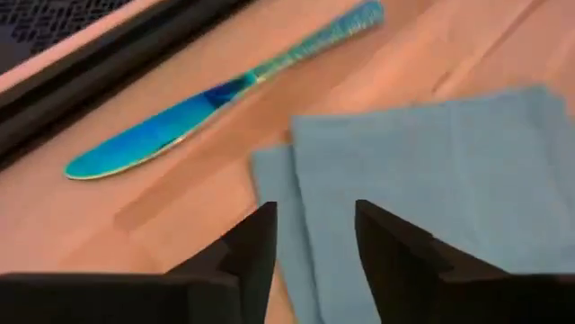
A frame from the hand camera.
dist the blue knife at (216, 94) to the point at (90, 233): 0.10 m
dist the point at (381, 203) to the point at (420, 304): 0.12 m
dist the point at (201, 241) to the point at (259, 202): 0.04 m
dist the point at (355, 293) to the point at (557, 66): 0.25 m
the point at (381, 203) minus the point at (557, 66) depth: -0.06 m
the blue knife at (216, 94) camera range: 0.17 m
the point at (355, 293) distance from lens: 0.16 m
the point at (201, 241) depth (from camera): 0.15 m
